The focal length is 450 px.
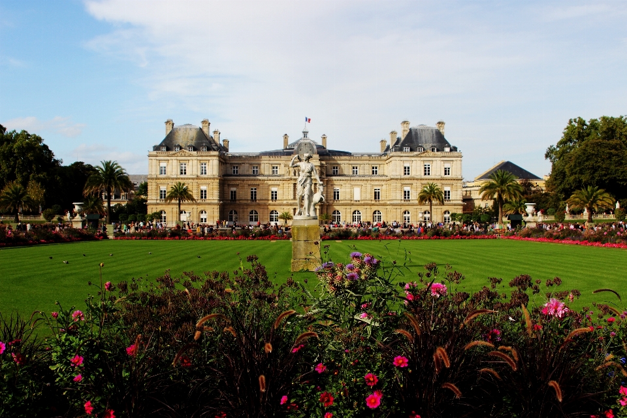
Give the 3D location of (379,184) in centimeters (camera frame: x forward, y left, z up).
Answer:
(6956, -1010, 377)

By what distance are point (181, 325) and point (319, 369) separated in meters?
1.95

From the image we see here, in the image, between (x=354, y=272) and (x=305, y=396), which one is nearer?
(x=305, y=396)

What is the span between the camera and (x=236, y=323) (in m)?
4.27

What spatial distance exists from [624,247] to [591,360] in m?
23.5

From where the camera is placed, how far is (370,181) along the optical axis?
6944 centimetres

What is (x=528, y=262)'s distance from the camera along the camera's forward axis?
53.1 ft

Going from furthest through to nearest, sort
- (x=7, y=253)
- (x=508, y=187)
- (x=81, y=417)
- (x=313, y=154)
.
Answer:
1. (x=313, y=154)
2. (x=508, y=187)
3. (x=7, y=253)
4. (x=81, y=417)

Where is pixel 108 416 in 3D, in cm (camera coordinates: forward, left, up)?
(336, 153, -154)

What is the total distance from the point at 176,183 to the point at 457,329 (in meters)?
64.5

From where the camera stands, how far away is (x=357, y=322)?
14.9ft

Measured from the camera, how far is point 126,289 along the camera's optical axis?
5.48 m

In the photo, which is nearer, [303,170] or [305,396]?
[305,396]

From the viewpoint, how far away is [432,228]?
37.9m

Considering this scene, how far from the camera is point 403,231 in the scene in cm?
3809

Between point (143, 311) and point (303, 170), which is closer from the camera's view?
point (143, 311)

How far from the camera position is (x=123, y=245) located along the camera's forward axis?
25.4m

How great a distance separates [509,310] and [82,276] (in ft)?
36.0

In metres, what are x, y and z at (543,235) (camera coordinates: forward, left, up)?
(31.92, -16.26, -1.87)

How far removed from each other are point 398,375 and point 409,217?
65.0m

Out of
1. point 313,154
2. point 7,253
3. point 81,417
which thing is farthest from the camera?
point 313,154

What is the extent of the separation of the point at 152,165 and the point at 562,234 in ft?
175

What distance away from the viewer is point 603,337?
4.80 m
